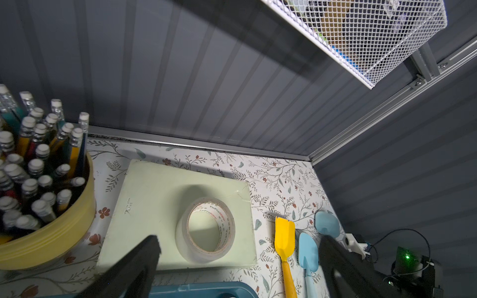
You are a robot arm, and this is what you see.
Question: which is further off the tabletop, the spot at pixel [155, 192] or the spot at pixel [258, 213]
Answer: The spot at pixel [155, 192].

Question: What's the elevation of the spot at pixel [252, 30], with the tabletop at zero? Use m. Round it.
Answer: 0.29m.

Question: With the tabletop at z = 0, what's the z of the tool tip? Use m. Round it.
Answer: 0.28m.

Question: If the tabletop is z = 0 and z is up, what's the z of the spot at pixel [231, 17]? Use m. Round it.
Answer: 0.29m.

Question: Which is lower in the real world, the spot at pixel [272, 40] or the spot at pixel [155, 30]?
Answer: The spot at pixel [155, 30].

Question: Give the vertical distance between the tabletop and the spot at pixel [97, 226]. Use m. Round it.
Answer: 0.00m.

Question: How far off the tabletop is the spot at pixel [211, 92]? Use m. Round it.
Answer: 0.15m.

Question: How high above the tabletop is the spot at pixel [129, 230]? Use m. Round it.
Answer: 0.04m.

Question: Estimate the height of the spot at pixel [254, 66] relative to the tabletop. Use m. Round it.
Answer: 0.24m.

